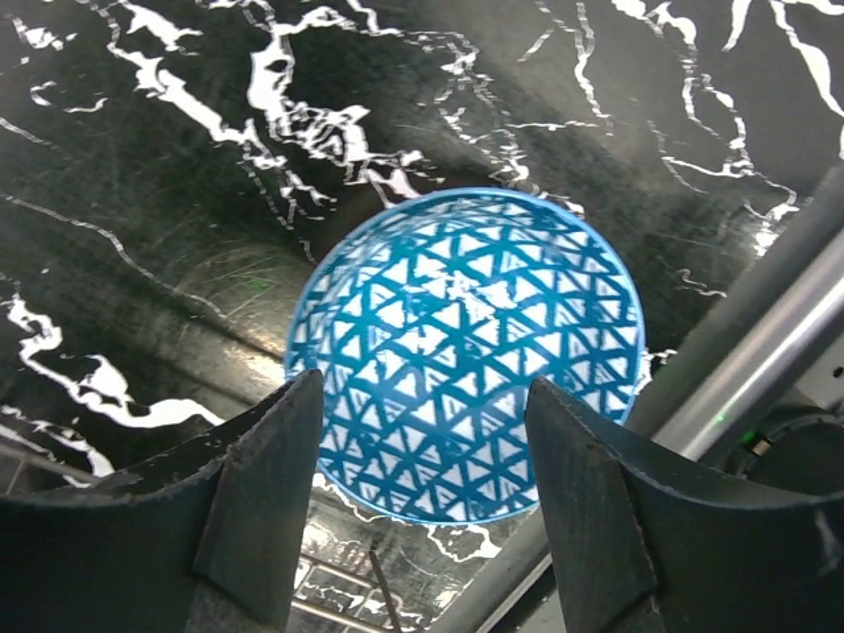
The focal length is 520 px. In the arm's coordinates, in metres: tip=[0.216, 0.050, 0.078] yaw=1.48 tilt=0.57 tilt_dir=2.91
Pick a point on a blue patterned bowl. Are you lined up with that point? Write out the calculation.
Blue patterned bowl: pixel (462, 350)
Spot straight below the gripper: (409, 327)
Gap right in the image ≈ 0.021 m
Gap up in the image ≈ -0.010 m
Image right, in the arm's axes = (cos(yaw), sin(yaw)) = (cos(1.48), sin(1.48)) = (0.091, 0.996)
Image up, in the arm's axes = (-sin(yaw), cos(yaw)) = (-0.996, 0.091)
Move = gap right × image right + gap up × image up = 0.021 × (0.091, 0.996) + (-0.010) × (-0.996, 0.091) = (0.012, 0.020) m
Goal = tip + move = (0.216, 0.050) + (0.012, 0.020) = (0.228, 0.070) m
Length of the move = √(0.012² + 0.020²) = 0.023 m
Lined up (within 0.02 m)? 0.023 ≥ 0.02, so no
